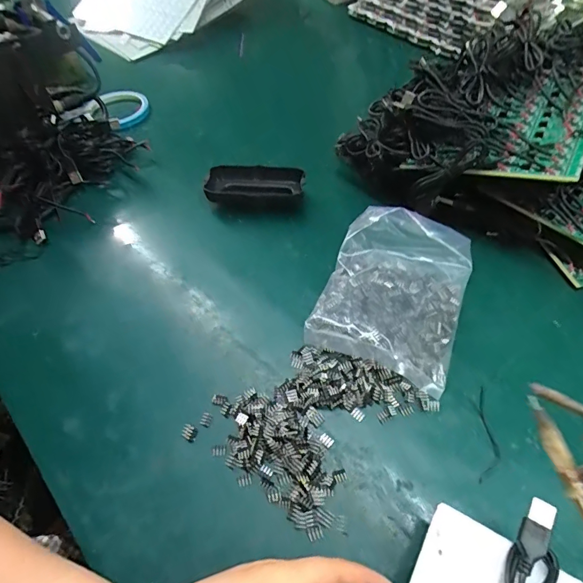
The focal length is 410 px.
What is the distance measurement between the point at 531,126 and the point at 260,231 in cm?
28.2

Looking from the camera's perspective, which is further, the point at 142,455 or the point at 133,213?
the point at 133,213

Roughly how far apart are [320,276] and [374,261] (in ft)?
0.179

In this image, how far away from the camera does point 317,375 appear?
33.3 centimetres

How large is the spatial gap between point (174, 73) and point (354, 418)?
0.640 m

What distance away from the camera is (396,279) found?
380 millimetres

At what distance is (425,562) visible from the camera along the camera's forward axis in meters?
0.234

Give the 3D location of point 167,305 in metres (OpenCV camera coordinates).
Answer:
(-0.120, 0.014, 0.396)

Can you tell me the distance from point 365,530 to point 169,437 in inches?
6.15

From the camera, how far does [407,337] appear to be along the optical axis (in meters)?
0.352

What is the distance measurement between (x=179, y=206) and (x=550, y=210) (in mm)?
397

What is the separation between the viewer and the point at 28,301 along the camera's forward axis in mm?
397

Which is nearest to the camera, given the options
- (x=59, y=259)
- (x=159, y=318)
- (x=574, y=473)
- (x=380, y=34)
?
(x=574, y=473)

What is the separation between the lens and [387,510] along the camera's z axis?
0.279m

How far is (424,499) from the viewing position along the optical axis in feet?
0.928

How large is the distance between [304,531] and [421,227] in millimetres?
281

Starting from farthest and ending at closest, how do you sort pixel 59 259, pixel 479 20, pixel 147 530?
pixel 479 20, pixel 59 259, pixel 147 530

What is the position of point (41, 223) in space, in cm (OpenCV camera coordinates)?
(-27.1, -7.4, 44.3)

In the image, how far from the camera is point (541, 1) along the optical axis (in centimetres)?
62.9

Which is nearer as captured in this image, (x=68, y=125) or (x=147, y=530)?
(x=147, y=530)

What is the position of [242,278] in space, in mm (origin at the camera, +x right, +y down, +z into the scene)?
(-51, -14, 427)

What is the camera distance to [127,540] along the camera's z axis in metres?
0.275

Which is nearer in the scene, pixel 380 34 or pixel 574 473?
pixel 574 473
